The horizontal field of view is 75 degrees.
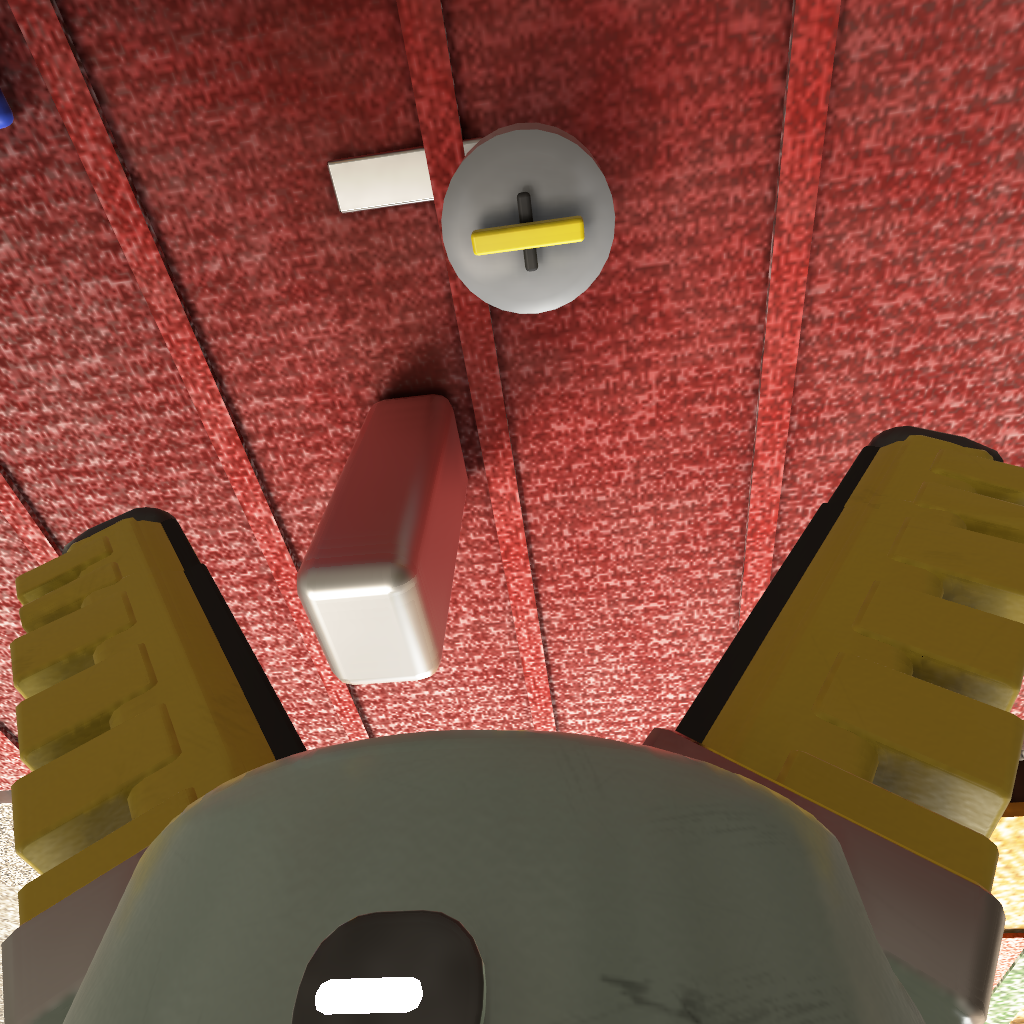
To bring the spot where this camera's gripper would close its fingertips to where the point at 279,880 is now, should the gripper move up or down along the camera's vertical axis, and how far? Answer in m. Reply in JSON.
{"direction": "down", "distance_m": 0.017}

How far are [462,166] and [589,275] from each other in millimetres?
75

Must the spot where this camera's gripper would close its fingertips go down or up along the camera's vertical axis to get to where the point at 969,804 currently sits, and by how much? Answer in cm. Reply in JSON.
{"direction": "down", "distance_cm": 2.0}

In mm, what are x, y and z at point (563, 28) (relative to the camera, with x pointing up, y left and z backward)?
(229, -24, -312)

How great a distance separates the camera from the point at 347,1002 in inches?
1.28

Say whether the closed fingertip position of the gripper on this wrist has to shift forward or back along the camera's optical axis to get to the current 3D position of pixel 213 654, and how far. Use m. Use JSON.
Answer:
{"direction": "back", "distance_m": 0.035}

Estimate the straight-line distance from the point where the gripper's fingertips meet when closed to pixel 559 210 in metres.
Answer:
0.23

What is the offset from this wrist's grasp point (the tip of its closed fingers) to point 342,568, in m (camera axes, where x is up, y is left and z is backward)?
(-0.020, 0.074, -0.168)

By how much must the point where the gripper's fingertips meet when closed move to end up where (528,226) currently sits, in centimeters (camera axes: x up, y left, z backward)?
(13.0, -0.7, -17.1)

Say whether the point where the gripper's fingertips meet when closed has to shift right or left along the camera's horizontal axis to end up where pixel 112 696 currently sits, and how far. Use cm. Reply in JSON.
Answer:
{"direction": "left", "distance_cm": 4.7}

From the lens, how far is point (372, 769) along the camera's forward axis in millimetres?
44

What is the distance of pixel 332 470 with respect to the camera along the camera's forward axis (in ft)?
1.52

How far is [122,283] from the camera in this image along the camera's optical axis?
38.9 cm

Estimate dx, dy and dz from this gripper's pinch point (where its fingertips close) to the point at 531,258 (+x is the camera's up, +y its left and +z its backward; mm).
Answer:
(121, -9, -184)

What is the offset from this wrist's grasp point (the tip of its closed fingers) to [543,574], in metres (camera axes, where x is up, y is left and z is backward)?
(-0.044, -0.024, -0.396)

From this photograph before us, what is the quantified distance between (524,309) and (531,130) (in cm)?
7.7

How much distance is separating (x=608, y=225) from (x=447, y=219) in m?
0.07

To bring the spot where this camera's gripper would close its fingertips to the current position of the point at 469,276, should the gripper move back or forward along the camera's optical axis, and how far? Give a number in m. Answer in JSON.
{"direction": "forward", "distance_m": 0.197}

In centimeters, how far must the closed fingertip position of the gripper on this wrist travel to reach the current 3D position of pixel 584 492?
35.3

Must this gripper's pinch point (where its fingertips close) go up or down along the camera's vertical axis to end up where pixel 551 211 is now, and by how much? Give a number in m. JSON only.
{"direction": "up", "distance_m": 0.140}
